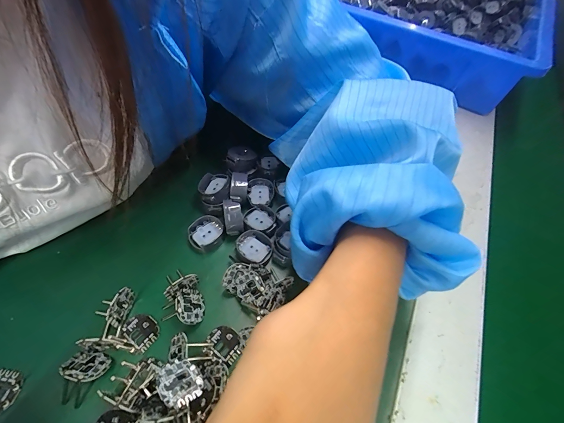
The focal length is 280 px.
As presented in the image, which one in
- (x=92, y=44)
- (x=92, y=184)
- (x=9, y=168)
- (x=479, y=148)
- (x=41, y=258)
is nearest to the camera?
(x=92, y=44)

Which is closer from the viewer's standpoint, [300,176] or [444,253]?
[444,253]

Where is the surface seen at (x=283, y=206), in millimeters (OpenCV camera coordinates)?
(1, -5, 249)

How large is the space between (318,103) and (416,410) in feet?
0.696

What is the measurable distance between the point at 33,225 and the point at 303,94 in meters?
0.206

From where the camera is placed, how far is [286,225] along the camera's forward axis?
0.736 ft

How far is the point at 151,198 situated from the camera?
0.798 ft

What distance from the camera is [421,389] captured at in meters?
0.181

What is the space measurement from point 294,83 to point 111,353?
21.8cm

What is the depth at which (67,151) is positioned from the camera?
169mm

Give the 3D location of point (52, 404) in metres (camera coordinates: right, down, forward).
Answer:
(-0.134, 0.113, 0.164)

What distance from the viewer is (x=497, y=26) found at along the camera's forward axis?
404 millimetres

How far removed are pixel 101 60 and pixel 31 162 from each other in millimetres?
89

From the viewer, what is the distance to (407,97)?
0.184m

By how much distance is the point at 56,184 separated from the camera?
181 millimetres

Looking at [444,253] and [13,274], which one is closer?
[444,253]

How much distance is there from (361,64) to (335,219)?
5.68 inches

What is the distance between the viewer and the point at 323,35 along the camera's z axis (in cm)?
18.5

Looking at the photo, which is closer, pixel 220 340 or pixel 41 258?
pixel 220 340

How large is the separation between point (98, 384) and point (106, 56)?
0.183 metres

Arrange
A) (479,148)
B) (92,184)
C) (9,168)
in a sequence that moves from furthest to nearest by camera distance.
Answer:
1. (479,148)
2. (92,184)
3. (9,168)

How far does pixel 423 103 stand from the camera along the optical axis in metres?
0.185

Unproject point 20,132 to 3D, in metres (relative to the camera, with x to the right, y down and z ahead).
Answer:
(-0.148, -0.045, 0.159)
